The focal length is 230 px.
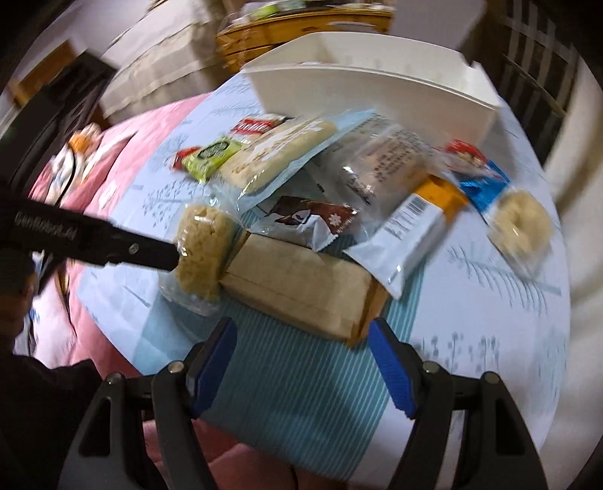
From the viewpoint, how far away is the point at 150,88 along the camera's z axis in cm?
109.5

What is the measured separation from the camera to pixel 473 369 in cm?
13.2

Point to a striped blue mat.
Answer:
[302,385]

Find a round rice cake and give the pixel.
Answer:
(522,226)

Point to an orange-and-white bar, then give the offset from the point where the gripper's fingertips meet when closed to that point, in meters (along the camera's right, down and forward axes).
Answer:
(415, 230), offset (0.088, -0.059, 0.039)

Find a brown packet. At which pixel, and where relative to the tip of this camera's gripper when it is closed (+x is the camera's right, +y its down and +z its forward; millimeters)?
(313,219), offset (7, -68, 51)

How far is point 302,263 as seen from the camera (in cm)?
18.0

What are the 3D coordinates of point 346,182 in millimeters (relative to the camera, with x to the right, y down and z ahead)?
(36, -63, 182)

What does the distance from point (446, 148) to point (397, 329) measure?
7.06 inches

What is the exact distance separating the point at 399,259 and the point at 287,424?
153 mm

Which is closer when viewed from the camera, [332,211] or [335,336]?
[335,336]

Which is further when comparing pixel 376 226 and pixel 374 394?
pixel 376 226

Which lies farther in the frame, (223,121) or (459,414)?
(223,121)

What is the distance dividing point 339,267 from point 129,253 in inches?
5.62

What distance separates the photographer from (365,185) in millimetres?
177

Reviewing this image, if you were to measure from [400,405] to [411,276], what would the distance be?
123 mm

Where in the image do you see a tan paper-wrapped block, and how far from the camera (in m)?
(302, 283), 0.174 m

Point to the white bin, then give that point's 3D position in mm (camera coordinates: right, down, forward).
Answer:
(377, 91), at (77, -174, 184)

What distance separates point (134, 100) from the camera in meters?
1.20

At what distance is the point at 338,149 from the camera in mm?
179

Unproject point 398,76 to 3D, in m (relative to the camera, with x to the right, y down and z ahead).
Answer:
(0.091, -0.173, 0.155)

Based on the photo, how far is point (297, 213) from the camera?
189 millimetres

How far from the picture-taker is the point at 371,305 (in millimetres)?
166
